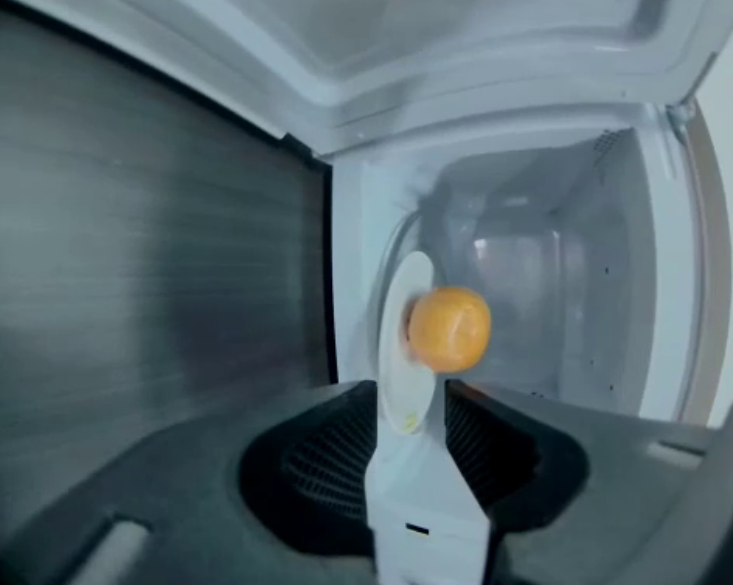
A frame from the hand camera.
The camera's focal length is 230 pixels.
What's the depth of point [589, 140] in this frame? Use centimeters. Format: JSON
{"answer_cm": 8.4}
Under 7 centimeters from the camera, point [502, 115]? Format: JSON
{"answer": false}
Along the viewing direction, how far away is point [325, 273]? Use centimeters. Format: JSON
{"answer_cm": 19.1}
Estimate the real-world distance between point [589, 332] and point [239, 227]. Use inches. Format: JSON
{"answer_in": 13.8}
